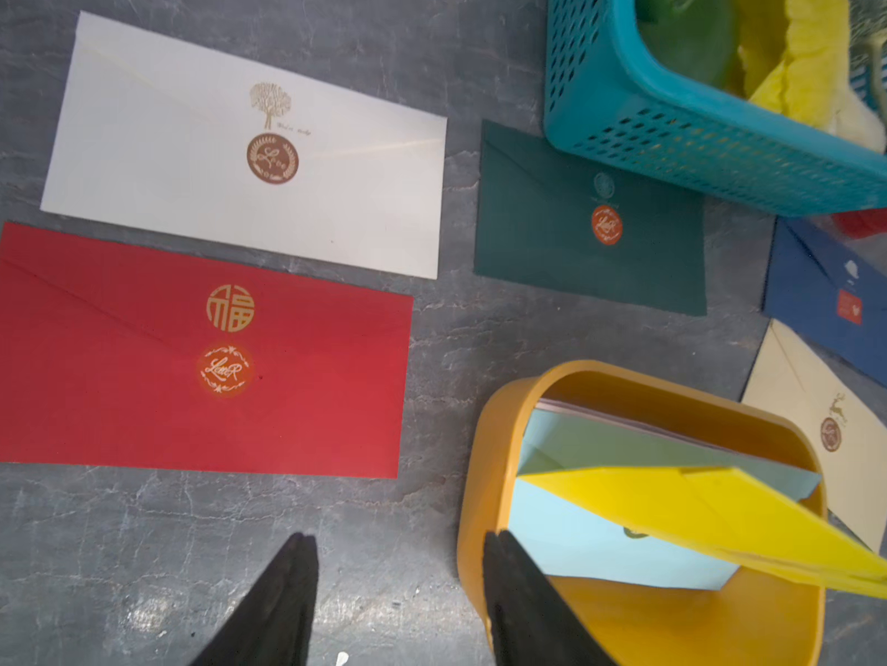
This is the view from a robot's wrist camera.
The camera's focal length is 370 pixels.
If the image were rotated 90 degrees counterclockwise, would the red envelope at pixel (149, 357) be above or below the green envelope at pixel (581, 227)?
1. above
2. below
2
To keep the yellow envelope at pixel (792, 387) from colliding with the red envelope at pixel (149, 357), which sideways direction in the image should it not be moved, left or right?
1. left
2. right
1
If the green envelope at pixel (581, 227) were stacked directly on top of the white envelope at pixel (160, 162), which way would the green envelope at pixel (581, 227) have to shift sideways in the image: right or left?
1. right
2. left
2
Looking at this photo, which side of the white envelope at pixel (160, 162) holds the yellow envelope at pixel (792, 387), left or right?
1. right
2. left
1
